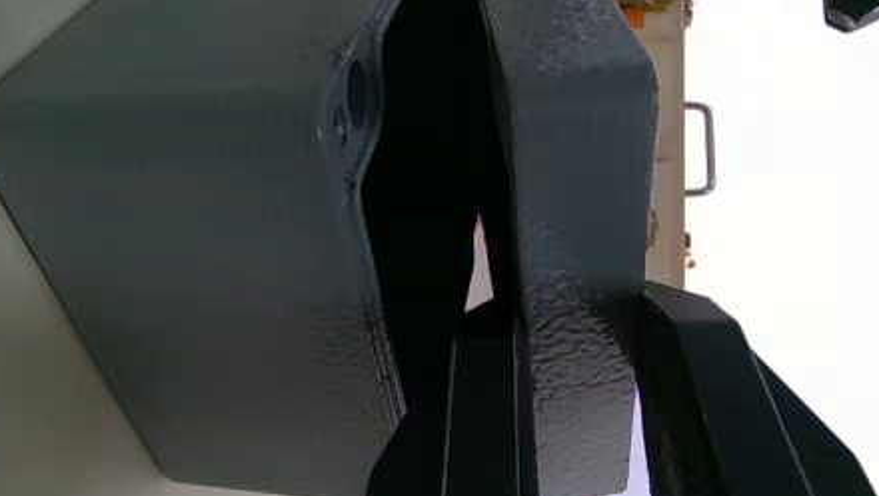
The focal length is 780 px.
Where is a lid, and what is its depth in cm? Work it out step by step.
Position in the image: (566, 171)
Edges: (515, 196), (651, 176)
Apparent size = √((651 - 515)² + (196 - 176)²) = 137 px
True size ≈ 1.5 cm
Depth = focal length · true size / apparent size = 780 · 1.5 / 137 = 8.5 cm
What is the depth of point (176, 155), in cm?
8.2
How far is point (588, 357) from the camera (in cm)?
9.9
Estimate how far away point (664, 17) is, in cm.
47.3
